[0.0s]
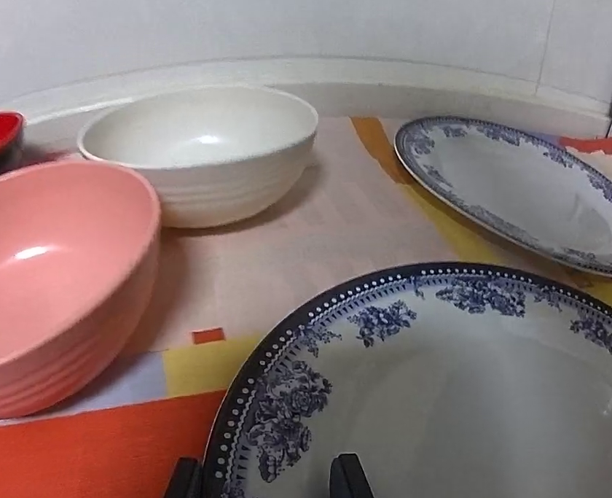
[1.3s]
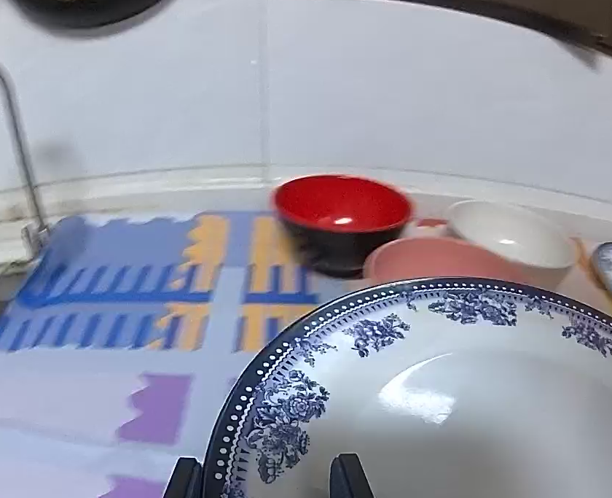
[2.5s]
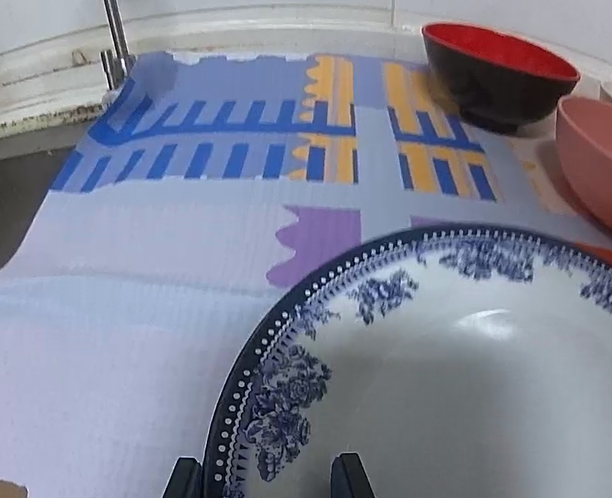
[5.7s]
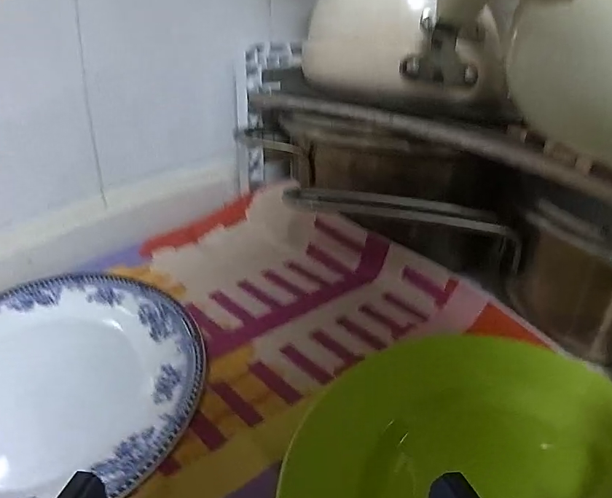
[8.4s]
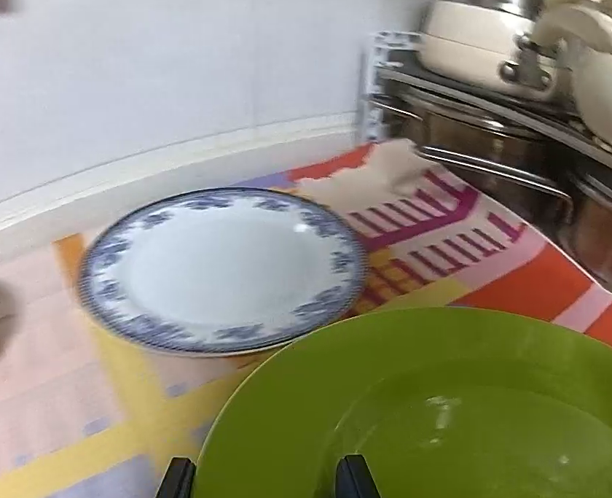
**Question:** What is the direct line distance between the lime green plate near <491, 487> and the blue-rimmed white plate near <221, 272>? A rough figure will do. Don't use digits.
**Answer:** Ten inches.

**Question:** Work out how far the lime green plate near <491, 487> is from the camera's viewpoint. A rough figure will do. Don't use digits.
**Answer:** Five inches.

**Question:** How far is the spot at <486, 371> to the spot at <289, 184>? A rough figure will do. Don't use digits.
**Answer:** Thirteen inches.

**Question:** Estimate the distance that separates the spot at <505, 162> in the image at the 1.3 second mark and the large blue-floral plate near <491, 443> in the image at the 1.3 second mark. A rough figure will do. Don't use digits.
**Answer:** Sixteen inches.

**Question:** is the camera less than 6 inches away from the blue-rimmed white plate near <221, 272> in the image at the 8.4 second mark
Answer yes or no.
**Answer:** No.

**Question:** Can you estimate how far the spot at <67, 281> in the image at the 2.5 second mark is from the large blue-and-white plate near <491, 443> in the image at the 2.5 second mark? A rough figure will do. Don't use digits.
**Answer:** Seven inches.

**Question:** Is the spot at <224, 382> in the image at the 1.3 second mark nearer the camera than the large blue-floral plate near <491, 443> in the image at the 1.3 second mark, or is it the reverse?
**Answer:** The large blue-floral plate near <491, 443> in the image at the 1.3 second mark.

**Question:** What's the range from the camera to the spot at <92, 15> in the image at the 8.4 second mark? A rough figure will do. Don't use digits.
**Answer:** Twelve inches.

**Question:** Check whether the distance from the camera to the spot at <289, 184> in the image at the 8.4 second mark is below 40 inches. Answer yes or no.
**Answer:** Yes.

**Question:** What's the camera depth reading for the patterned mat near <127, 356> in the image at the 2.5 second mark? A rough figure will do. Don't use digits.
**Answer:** Six inches.

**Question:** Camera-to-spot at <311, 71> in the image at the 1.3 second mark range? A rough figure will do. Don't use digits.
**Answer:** Seventeen inches.

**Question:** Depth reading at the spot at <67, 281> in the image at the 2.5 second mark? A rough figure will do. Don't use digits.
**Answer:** Seven inches.

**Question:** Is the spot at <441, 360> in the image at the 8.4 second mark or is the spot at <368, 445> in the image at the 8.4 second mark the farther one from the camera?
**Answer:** The spot at <441, 360> in the image at the 8.4 second mark.

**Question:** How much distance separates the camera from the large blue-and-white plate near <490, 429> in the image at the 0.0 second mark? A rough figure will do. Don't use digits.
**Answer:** Five inches.

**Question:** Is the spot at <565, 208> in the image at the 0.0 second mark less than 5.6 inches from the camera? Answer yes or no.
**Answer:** No.

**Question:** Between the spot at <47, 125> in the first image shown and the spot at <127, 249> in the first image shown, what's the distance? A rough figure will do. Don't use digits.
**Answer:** Eight inches.

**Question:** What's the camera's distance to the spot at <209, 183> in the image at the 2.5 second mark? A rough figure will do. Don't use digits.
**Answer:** Ten inches.

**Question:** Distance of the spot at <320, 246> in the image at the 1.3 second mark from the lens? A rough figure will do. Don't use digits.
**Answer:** Fourteen inches.

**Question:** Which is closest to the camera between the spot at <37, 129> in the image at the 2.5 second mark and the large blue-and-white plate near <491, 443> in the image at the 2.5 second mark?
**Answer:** The large blue-and-white plate near <491, 443> in the image at the 2.5 second mark.

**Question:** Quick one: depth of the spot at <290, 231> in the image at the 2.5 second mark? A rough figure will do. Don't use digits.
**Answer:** Eight inches.

